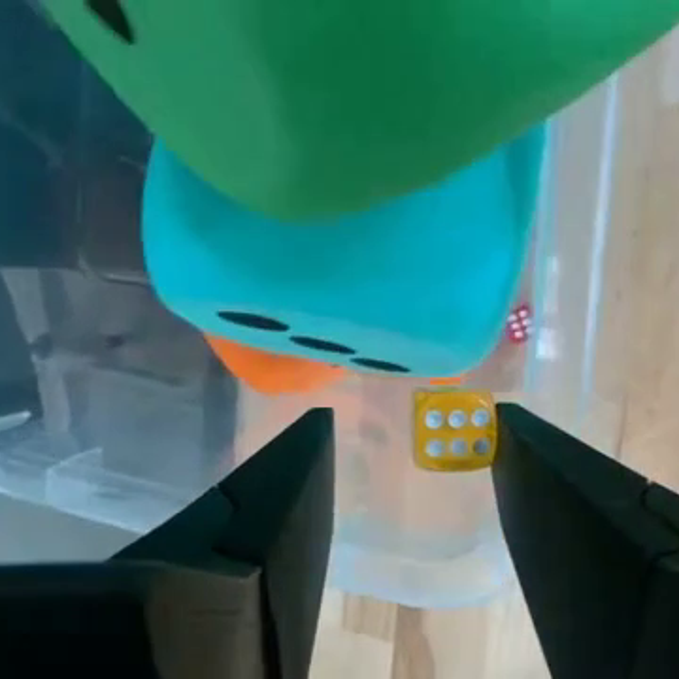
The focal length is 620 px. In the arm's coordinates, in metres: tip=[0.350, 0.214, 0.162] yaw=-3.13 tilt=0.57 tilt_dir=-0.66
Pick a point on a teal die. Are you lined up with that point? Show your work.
Teal die: at (372, 291)
Going straight down, the gripper lands at: (424, 441)
Error right in the picture ≈ -0.014 m
Error up in the picture ≈ 0.027 m
Picture right, in the arm's axes = (cos(yaw), sin(yaw)) = (cos(-3.13), sin(-3.13)) = (-1.000, -0.012)
Picture up, in the arm's axes = (-sin(yaw), cos(yaw)) = (0.012, -1.000)
Move = error right * picture right + error up * picture up = -0.014 * (-1.000, -0.012) + 0.027 * (0.012, -1.000) = (0.014, -0.027) m
Target = tip + move = (0.350, 0.214) + (0.014, -0.027) = (0.364, 0.187) m
Length of the move = sqrt(0.014^2 + (-0.027)^2) = 0.030 m
Lined up (within 0.02 m)? 0.030 >= 0.02, so no
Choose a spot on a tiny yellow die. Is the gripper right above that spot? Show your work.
Tiny yellow die: at (455, 412)
Going straight down, the gripper lands at: (424, 441)
Error right in the picture ≈ 0.006 m
Error up in the picture ≈ 0.005 m
Picture right, in the arm's axes = (cos(yaw), sin(yaw)) = (cos(-3.13), sin(-3.13)) = (-1.000, -0.012)
Picture up, in the arm's axes = (-sin(yaw), cos(yaw)) = (0.012, -1.000)
Move = error right * picture right + error up * picture up = 0.006 * (-1.000, -0.012) + 0.005 * (0.012, -1.000) = (-0.006, -0.005) m
Target = tip + move = (0.350, 0.214) + (-0.006, -0.005) = (0.344, 0.209) m
Length of the move = sqrt((-0.006)^2 + (-0.005)^2) = 0.008 m
Lined up (within 0.02 m)? 0.008 < 0.02, so yes
